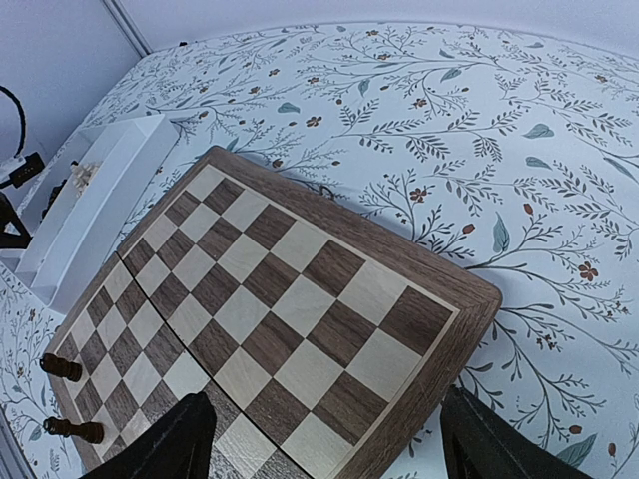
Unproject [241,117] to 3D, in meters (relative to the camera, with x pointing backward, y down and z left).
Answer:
(-0.376, -0.141, 0.094)

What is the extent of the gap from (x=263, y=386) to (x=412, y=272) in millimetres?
109

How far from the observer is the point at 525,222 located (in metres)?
0.212

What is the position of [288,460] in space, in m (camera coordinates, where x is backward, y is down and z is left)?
(-0.155, 0.119, 0.018)

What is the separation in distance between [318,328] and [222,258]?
9.2 centimetres

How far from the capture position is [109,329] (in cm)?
23.7

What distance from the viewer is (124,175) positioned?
1.084 feet

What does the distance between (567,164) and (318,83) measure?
0.277m

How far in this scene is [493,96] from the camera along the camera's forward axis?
28.2 centimetres

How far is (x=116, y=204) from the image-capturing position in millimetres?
327

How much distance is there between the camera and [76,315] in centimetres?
25.7

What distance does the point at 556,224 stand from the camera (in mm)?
203

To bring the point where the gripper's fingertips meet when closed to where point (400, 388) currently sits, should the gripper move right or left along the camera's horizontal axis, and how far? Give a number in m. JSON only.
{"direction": "right", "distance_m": 0.040}

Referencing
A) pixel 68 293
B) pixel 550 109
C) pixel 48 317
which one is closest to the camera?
pixel 550 109

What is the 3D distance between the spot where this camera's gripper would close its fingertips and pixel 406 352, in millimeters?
89

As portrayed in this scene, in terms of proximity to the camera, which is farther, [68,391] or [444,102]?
[444,102]

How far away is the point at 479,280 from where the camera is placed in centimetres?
17.8

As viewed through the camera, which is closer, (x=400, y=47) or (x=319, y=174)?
(x=319, y=174)

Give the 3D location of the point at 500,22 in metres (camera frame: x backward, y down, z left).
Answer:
(-0.355, -0.293, -0.244)

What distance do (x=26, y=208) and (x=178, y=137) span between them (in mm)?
305

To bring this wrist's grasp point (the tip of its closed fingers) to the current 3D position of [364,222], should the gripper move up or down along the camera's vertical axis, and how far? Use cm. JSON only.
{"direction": "up", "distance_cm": 6.2}

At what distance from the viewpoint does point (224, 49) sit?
52.1 centimetres

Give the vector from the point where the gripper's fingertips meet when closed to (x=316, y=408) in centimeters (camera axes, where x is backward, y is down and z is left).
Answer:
(-7.4, 4.0, 0.4)

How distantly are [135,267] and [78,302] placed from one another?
0.268 feet

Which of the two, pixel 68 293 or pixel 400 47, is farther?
pixel 400 47

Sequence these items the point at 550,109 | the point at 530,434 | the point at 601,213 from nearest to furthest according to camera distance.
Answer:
the point at 530,434 → the point at 601,213 → the point at 550,109

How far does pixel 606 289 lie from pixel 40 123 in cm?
95.3
